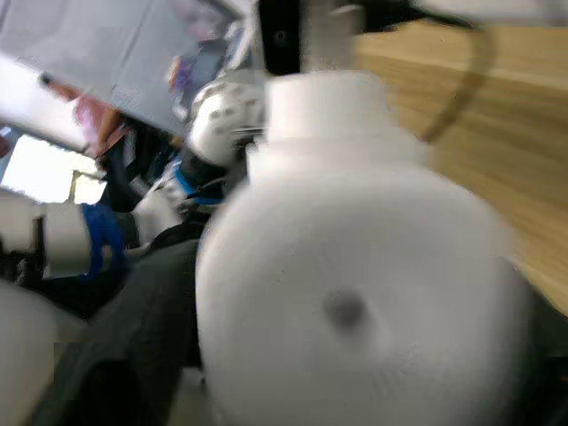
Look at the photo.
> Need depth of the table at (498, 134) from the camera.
31.0 cm
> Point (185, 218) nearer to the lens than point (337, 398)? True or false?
False
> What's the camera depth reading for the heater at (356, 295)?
6.5 cm
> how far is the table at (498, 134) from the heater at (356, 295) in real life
31.5 cm
